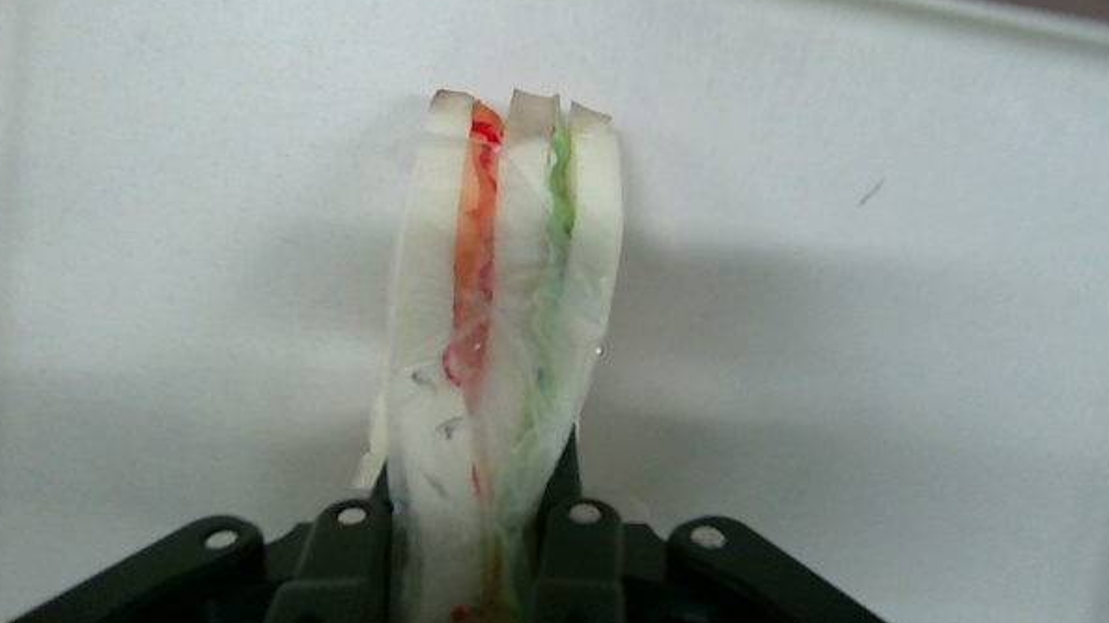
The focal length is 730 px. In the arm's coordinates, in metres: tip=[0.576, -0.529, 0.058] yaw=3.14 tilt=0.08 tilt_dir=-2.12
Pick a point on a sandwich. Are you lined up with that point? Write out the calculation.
Sandwich: at (501, 327)
Spot straight below the gripper: (491, 457)
Error right in the picture ≈ 0.003 m
Error up in the picture ≈ 0.035 m
Picture right, in the arm's axes = (cos(yaw), sin(yaw)) = (cos(3.14), sin(3.14)) = (-1.000, 0.002)
Picture up, in the arm's axes = (-sin(yaw), cos(yaw)) = (-0.002, -1.000)
Move = error right × picture right + error up × picture up = 0.003 × (-1.000, 0.002) + 0.035 × (-0.002, -1.000) = (-0.003, -0.035) m
Target = tip + move = (0.576, -0.529) + (-0.003, -0.035) = (0.573, -0.564) m
Distance to move = √((-0.003)² + (-0.035)²) = 0.035 m
Lined up (within 0.02 m)? 0.035 ≥ 0.02, so no
